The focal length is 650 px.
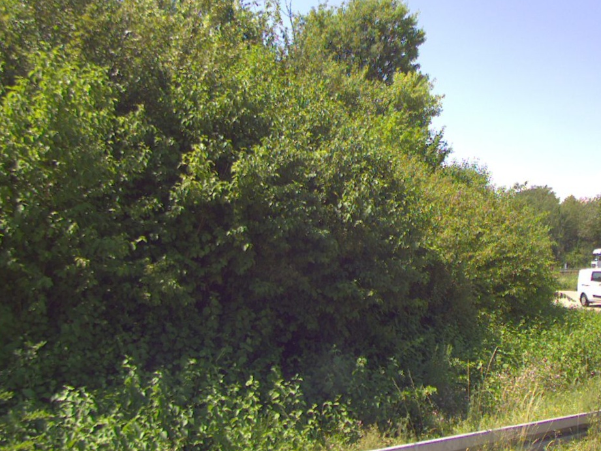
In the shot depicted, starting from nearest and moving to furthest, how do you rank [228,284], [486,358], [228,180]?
1. [228,180]
2. [228,284]
3. [486,358]

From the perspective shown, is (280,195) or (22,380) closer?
(22,380)

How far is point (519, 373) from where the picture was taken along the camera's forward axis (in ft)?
32.4

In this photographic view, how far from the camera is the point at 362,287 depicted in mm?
8302

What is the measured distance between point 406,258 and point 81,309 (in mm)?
4338

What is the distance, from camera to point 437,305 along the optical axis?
11302 millimetres

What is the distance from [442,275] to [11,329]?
7021mm

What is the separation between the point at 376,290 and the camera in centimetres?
887

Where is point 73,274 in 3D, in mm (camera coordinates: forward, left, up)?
(7137, 2475, -523)

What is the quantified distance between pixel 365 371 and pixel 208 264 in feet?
7.36

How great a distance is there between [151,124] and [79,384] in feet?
9.32

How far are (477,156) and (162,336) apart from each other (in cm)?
1582

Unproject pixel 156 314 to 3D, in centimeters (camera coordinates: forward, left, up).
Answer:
(740, 164, -98)

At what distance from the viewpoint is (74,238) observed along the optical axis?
6.83 meters

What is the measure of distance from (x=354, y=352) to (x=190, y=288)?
234 cm

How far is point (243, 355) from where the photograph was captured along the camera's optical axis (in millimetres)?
8130

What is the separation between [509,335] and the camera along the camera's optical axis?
453 inches

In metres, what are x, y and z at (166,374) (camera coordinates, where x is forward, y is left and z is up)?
(6.44, 1.34, -1.44)

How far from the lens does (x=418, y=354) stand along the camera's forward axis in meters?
9.59

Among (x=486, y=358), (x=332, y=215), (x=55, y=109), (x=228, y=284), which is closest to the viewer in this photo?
(x=55, y=109)

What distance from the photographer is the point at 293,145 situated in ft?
26.6

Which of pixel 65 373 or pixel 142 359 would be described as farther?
pixel 142 359
